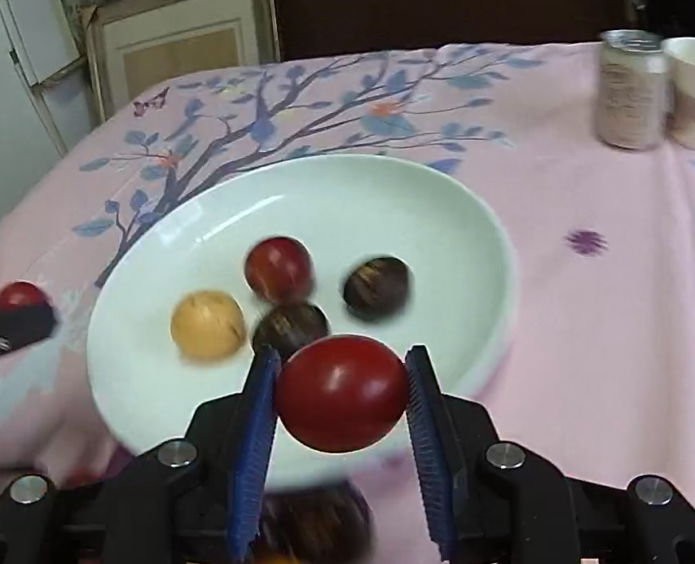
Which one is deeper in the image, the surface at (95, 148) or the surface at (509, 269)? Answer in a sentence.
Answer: It's the surface at (95, 148).
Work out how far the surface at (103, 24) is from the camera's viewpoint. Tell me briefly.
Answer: 47.5 inches or so.
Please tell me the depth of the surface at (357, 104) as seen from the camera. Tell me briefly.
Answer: About 19.6 inches.
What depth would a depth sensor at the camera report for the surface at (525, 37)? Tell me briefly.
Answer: Approximately 38.6 inches.
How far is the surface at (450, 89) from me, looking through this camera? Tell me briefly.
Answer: Roughly 18.9 inches from the viewpoint.
